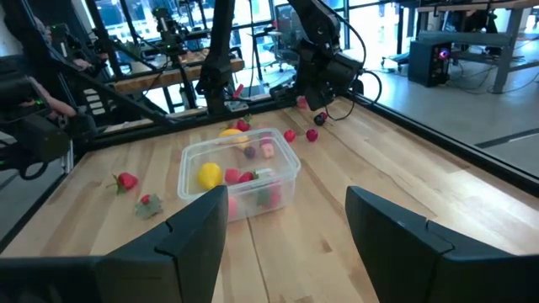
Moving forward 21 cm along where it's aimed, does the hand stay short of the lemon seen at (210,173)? Yes.
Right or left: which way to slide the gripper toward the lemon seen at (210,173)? Confirmed: left.
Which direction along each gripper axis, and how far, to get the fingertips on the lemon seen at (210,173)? Move the gripper 10.6 cm left, 13.7 cm down and 31.4 cm forward.
